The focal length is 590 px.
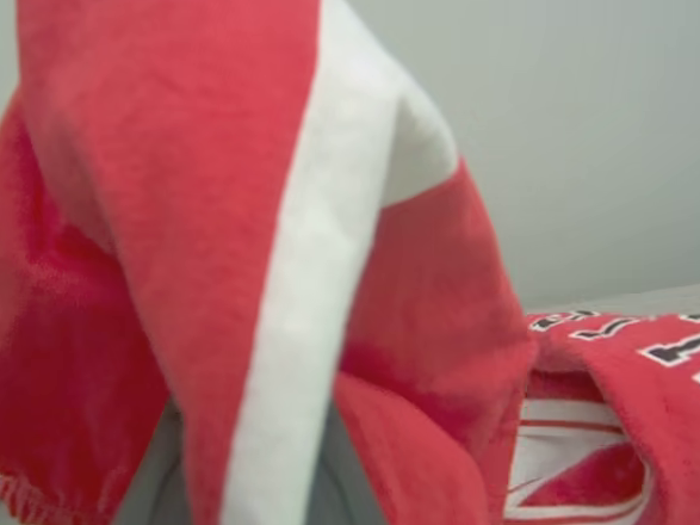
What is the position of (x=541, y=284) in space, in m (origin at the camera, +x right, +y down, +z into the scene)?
(0.301, 0.037, 0.992)

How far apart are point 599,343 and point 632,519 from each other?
63 millimetres

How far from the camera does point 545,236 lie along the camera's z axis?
0.952 metres

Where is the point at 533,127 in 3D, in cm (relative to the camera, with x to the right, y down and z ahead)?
(24.4, -18.3, 85.4)

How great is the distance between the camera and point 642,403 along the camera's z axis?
199 millimetres

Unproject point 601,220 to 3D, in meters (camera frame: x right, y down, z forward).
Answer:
(0.390, -0.065, 0.996)

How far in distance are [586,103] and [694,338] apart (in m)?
0.727

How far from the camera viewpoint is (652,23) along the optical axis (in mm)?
887

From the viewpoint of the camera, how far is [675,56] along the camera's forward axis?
93.3 cm

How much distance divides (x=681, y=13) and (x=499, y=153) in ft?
1.101

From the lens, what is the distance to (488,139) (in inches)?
32.48

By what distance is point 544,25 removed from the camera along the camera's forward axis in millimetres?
799

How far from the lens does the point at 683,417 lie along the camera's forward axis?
7.56 inches

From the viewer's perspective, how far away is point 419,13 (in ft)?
2.322

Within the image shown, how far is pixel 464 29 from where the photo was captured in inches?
29.37
